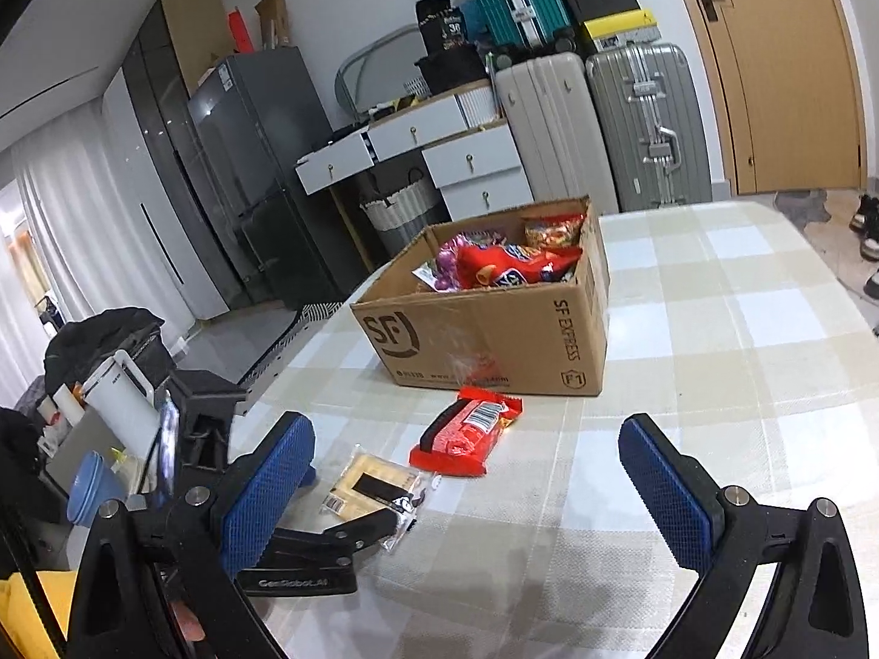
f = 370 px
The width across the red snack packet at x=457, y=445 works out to 4.6 cm.
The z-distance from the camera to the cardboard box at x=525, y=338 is 25.9 cm.
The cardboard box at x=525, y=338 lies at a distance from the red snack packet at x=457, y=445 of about 8.8 cm.
